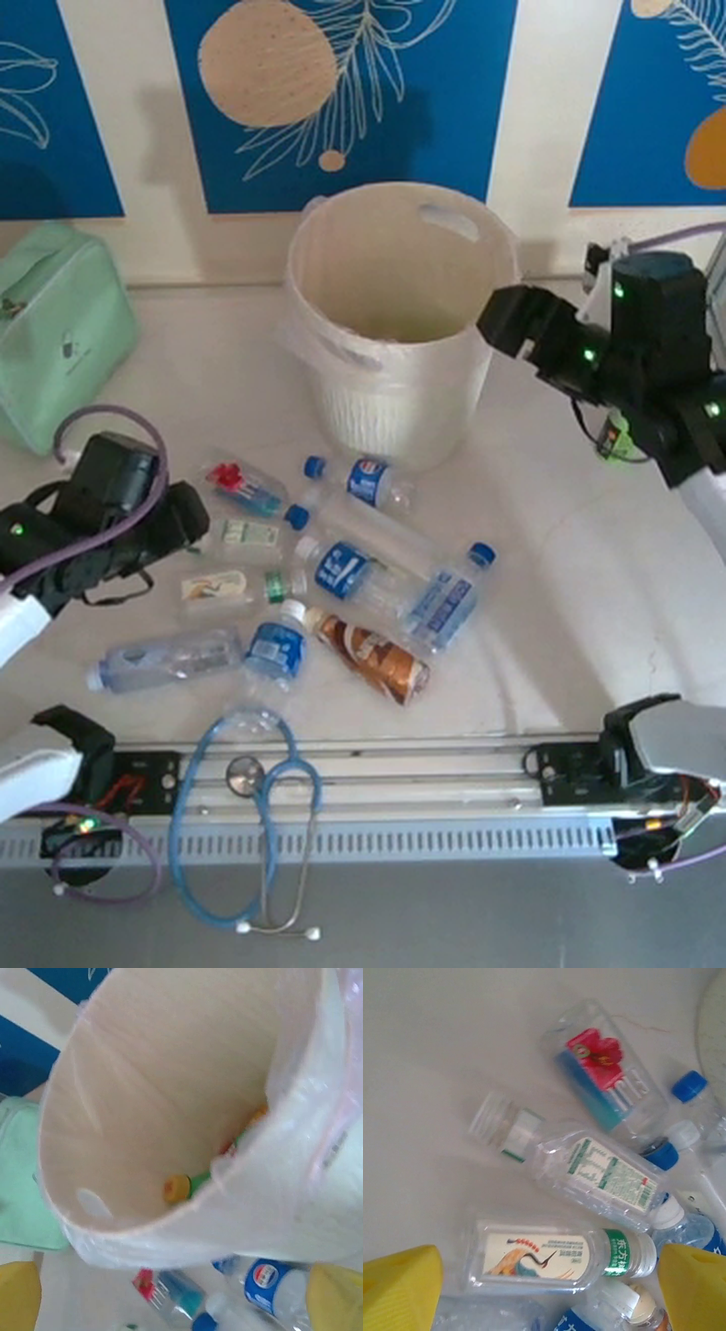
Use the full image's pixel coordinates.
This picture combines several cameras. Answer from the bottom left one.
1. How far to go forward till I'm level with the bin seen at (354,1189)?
Around 5.9 in.
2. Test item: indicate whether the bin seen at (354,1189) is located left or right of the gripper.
Right.
